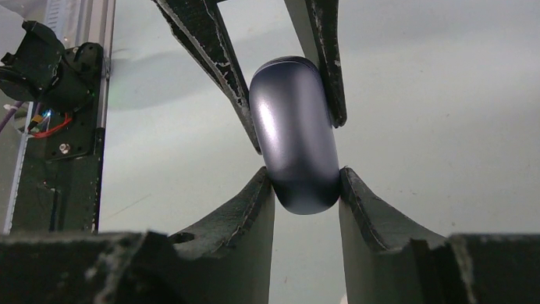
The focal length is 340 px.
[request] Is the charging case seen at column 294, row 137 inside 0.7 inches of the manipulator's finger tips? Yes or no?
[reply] No.
